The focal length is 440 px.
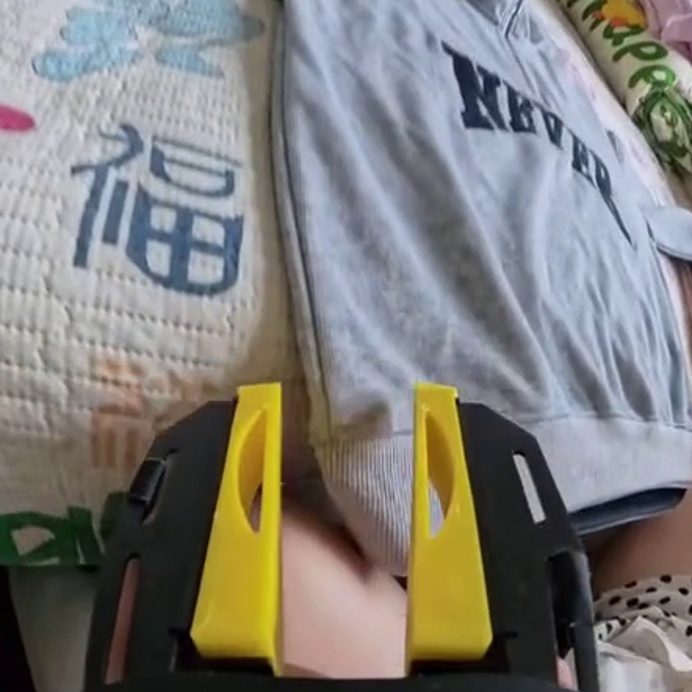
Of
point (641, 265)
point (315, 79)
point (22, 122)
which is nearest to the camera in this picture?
point (22, 122)

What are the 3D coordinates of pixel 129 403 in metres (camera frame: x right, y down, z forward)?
(-0.084, 0.021, 0.157)

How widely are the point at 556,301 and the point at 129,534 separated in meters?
0.320

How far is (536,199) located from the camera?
346 mm

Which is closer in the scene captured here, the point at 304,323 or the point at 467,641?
the point at 467,641

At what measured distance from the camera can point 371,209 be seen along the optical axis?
226mm

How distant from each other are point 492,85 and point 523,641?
0.468 m

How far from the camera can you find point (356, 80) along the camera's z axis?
269 millimetres

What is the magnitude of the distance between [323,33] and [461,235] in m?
0.178

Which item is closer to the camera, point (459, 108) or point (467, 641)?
point (467, 641)

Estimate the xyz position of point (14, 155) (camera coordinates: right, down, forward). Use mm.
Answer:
(-133, -79, 138)

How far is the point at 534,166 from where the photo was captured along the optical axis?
1.207ft

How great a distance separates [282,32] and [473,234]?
0.193 meters

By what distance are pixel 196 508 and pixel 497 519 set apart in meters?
0.059

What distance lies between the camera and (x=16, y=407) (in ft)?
0.443

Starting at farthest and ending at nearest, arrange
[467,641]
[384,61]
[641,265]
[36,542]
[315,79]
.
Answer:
[641,265], [384,61], [315,79], [36,542], [467,641]

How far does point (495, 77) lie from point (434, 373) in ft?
1.205

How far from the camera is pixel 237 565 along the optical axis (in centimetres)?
6.9

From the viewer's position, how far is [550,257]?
0.330 meters

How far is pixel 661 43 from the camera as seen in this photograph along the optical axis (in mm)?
953

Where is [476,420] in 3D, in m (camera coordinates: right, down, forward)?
(0.032, 0.018, 0.103)

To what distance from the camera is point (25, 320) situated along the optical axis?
0.131 metres

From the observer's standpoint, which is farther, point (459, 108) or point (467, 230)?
point (459, 108)
